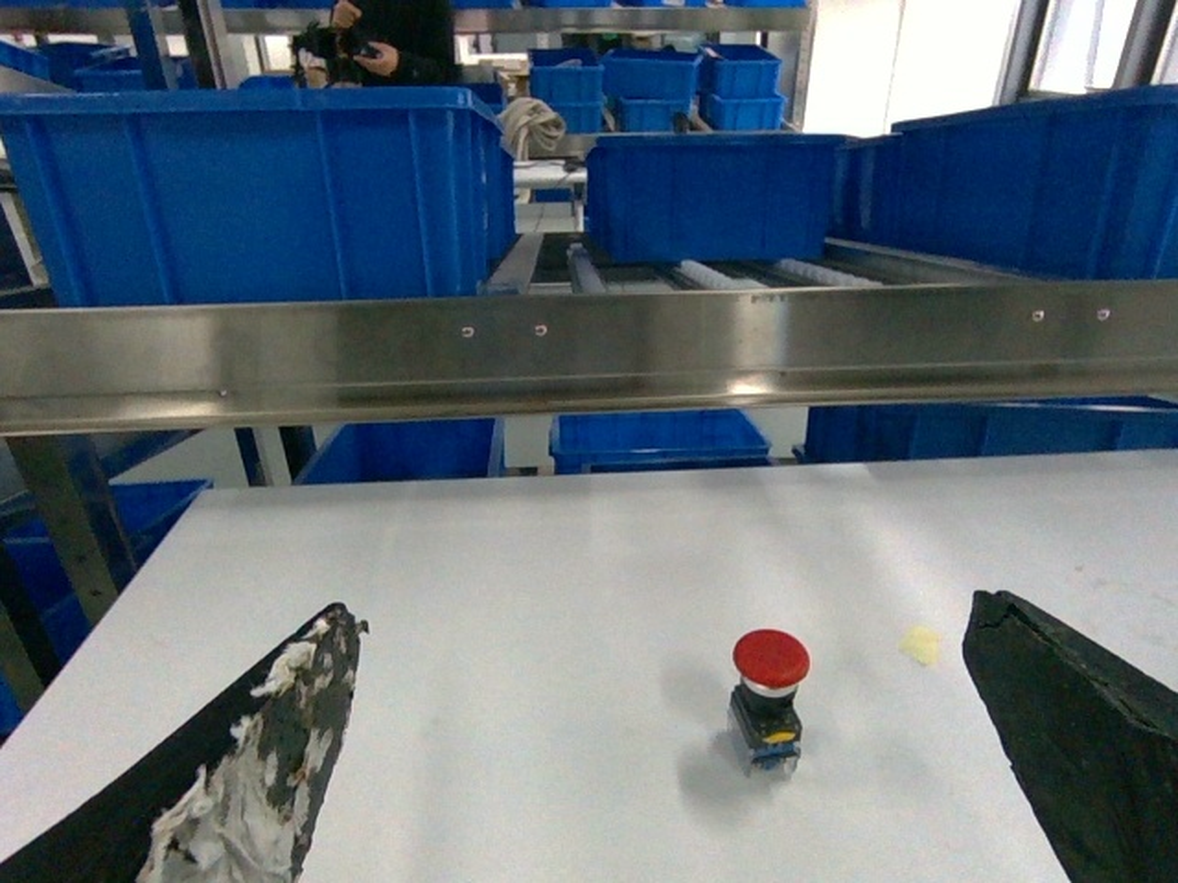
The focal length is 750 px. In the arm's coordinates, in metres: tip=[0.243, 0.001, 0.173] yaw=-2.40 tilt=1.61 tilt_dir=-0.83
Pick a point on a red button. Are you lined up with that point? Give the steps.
Red button: pixel (768, 696)
Spot straight below the gripper: below the image
Offset right in the image ≈ 0.071 m
Offset up in the image ≈ 0.187 m
Image right, in the arm's axes = (cos(yaw), sin(yaw)) = (cos(-2.40), sin(-2.40)) = (-0.737, -0.675)
Image up, in the arm's axes = (-sin(yaw), cos(yaw)) = (0.675, -0.737)
Move = offset right · image right + offset up · image up = 0.071 · (-0.737, -0.675) + 0.187 · (0.675, -0.737) = (0.074, -0.186) m
Goal = tip + move = (0.243, 0.001) + (0.074, -0.186) = (0.317, -0.185) m
Distance to move = √(0.074² + (-0.186)²) = 0.200 m
Lined up (within 0.02 m)? 0.200 ≥ 0.02, so no
